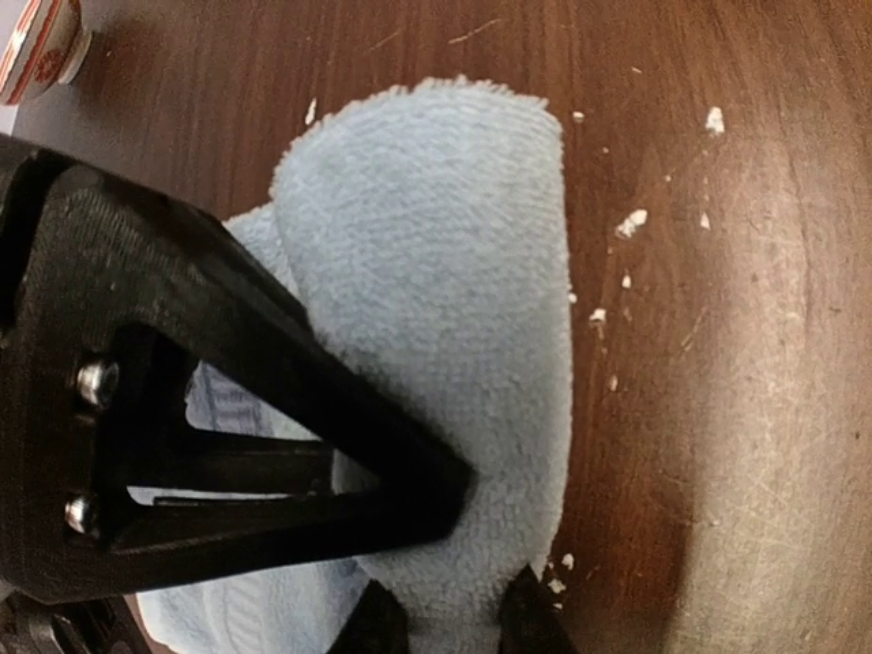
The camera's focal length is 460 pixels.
How much must you move, and which ways, to put your fingers on the towel at pixel x=413, y=224? left 1 cm / up 7 cm / forward 1 cm
